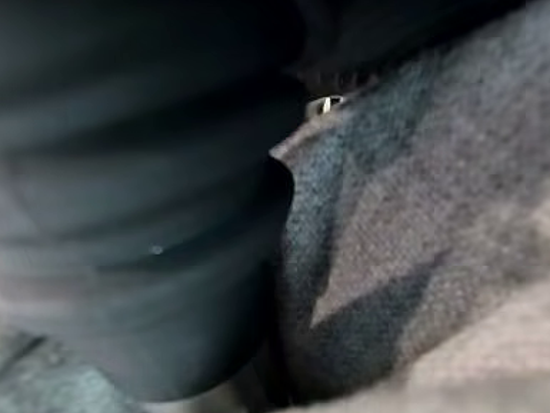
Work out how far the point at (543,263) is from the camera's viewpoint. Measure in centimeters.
Somewhere near 5.8cm.
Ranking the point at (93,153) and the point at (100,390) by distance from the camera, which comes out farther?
That would be the point at (100,390).
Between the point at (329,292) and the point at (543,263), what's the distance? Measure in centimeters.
That's roughly 3.3cm.
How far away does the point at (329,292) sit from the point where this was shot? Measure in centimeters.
I'd estimate 7.1cm.
